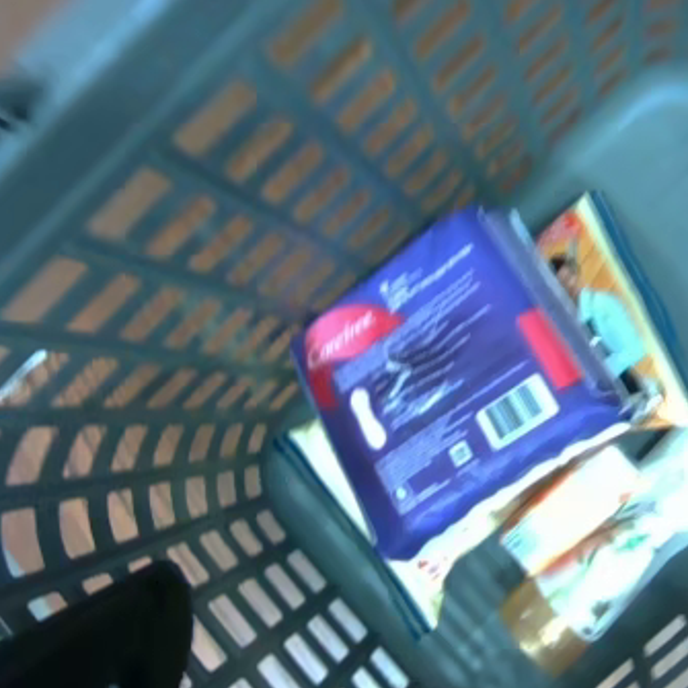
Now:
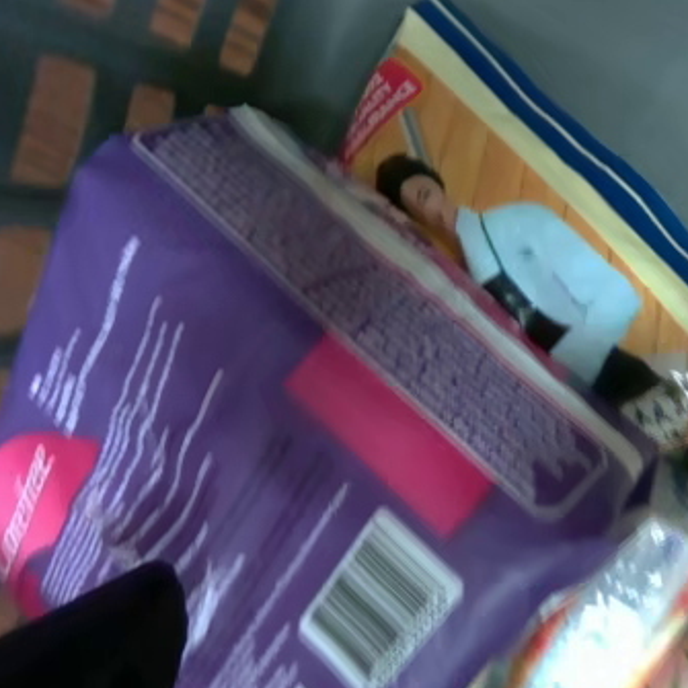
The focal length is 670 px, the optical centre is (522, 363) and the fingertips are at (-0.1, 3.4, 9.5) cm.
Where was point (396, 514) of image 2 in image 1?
[541, 377]
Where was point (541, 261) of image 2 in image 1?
[610, 322]
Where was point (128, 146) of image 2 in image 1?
[477, 211]
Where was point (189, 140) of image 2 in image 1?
[498, 218]
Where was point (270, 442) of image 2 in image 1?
[500, 337]
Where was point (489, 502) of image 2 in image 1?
[579, 383]
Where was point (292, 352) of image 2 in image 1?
[521, 308]
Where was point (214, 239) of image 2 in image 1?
[503, 258]
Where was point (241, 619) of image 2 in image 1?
[448, 407]
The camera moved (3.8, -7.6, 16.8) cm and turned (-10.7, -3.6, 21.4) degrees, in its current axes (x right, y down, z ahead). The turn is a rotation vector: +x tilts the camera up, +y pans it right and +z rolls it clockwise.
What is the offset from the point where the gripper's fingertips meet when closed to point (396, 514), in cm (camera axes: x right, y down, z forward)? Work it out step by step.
In image 1: (541, 377)
Lens distortion: small
Without the rotation = (541, 377) rotated by (10.7, 3.6, -21.4) degrees = (563, 238)
Parallax in y = 238 - 514 = -276 px
Pixels from centre = 238 - 363 = -125 px
Depth = (focal length · move down - pixels from centre · move ahead) / parallax = (670 · (-7.6) - (-125) · 16.8) / (-276) = (-5092 - (-2100)) / (-276) = -2992 / (-276) = 10.8 cm
Right of the camera = (x - centre x) · depth / focal length = (396 - 522) · 10.8 / 670 = -2.0 cm
Down from the camera = (y - centre y) · depth / focal length = (514 - 363) · 10.8 / 670 = 2.4 cm
From the fingertips = (right, down, depth) - fingertips = (-2.0, 2.4, 10.8) - (-0.1, 3.4, 9.5) = (-1.9, -1.0, 1.3) cm
If I closed now, would that point be between the fingertips? no
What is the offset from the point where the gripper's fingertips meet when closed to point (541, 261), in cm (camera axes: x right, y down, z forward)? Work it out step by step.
In image 1: (610, 322)
Lens distortion: small
Without the rotation = (610, 322) rotated by (10.7, 3.6, -21.4) degrees = (610, 156)
Parallax in y = 156 - 261 = -105 px
Pixels from centre = 156 - 363 = -207 px
Depth = (focal length · move down - pixels from centre · move ahead) / parallax = (670 · (-7.6) - (-207) · 16.8) / (-105) = (-5092 - (-3477.6)) / (-105) = -1614.4 / (-105) = 15.4 cm
Right of the camera = (x - centre x) · depth / focal length = (541 - 522) · 15.4 / 670 = 0.4 cm
Down from the camera = (y - centre y) · depth / focal length = (261 - 363) · 15.4 / 670 = -2.3 cm
From the fingertips = (right, down, depth) - fingertips = (0.4, -2.3, 15.4) - (-0.1, 3.4, 9.5) = (0.5, -5.7, 5.9) cm
If I closed now, would that point be between the fingertips? no
